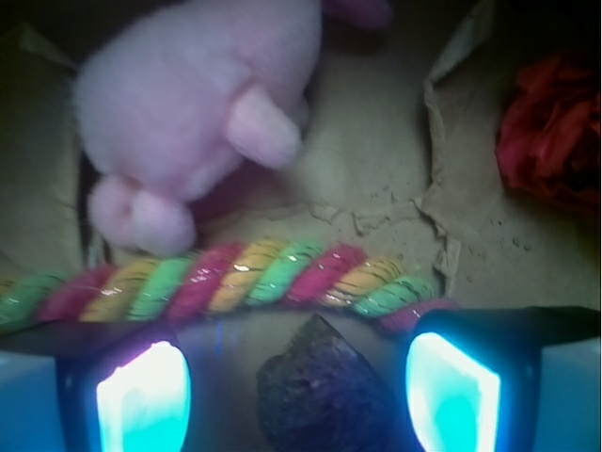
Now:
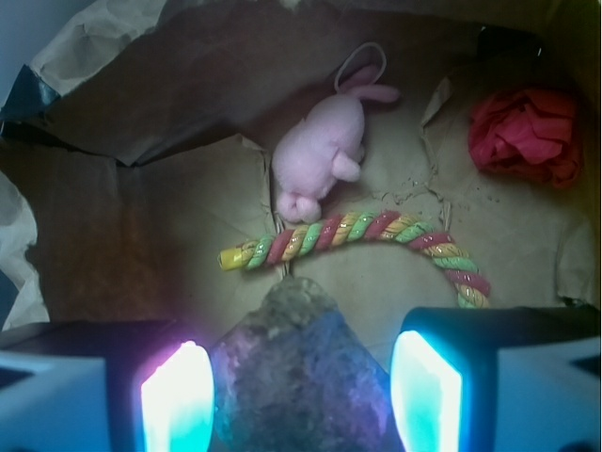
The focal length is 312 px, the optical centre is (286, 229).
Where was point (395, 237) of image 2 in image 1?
[355, 305]
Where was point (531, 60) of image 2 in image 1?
[591, 27]
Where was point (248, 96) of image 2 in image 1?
out of view
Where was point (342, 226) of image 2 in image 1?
[239, 270]
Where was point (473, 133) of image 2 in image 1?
[515, 118]
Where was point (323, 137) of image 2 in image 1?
[214, 33]
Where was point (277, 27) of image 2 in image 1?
out of view
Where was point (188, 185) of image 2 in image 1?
out of view
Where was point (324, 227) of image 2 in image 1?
[196, 268]
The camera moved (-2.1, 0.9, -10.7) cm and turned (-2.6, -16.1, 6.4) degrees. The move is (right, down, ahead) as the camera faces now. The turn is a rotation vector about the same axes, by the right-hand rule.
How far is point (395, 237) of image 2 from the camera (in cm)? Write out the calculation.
Match in image 1: (355, 305)
Lens distortion: small
Corrected for the turn = (355, 305) rotated by (2.6, 16.1, -6.4) degrees = (463, 284)
Disparity in x = 463 - 395 = 68 px
Pixels from centre = 463 - 286 = 177 px
Depth = (focal length × move right - pixels from centre × move ahead) / disparity = (312 × (-2.1) - 177 × (-10.7)) / 68 = (-655.2 - (-1893.9)) / 68 = 1238.7 / 68 = 18.2 cm
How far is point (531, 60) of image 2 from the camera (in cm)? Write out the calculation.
Match in image 1: (591, 27)
Lens distortion: too large to triangulate
Depth ≈ 16.0 cm
